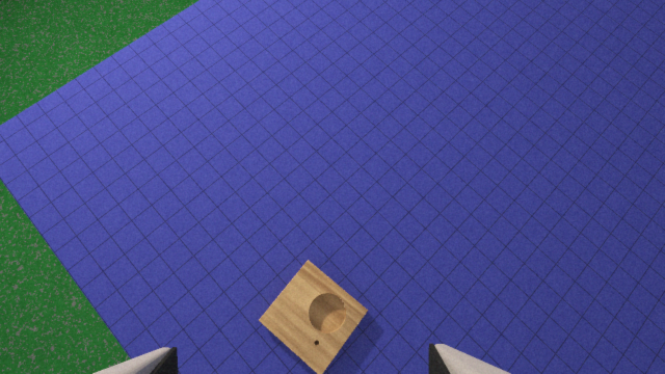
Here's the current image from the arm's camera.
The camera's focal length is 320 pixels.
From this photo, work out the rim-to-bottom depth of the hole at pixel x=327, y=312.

12 mm.

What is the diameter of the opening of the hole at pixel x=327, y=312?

39 mm.

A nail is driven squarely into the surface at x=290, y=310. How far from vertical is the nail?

0°.

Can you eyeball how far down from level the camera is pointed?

72°.

